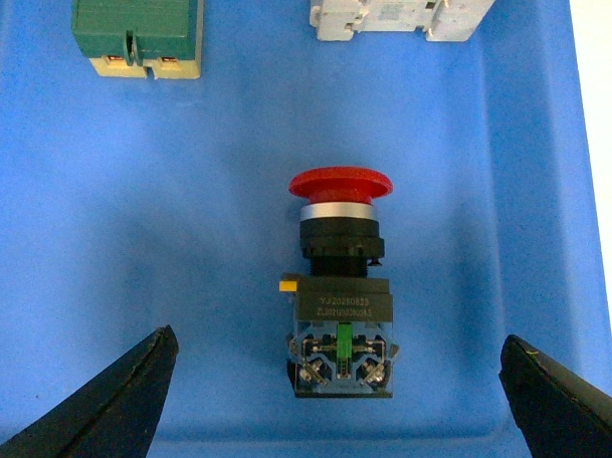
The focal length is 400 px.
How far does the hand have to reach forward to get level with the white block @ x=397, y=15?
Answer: About 12.3 centimetres.
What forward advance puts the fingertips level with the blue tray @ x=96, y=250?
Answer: 6.1 centimetres from the fingertips.
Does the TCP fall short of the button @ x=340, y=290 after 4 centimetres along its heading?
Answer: no
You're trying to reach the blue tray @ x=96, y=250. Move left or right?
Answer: Pretty sure it's left.
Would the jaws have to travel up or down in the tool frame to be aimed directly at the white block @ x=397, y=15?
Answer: It's up in the gripper's frame.
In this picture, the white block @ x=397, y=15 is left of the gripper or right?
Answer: Right, that's it.
